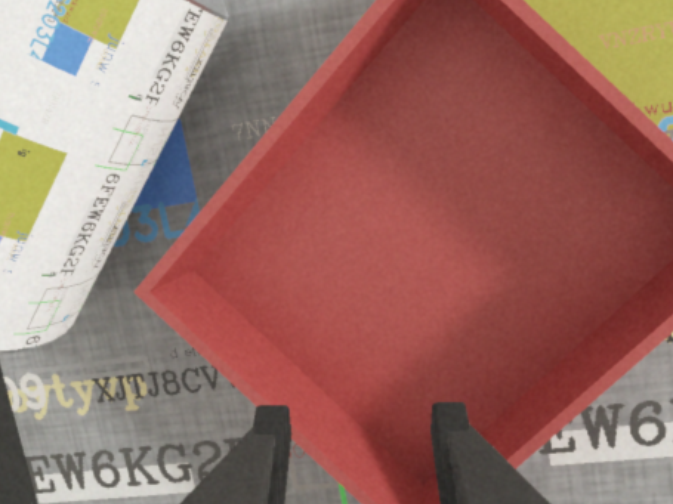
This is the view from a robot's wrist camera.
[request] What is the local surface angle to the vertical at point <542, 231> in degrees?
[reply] 90°.
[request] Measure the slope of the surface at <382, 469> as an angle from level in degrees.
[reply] 90°.
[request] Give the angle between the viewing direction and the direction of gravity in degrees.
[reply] 15°.
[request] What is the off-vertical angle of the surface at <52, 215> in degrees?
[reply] 33°.
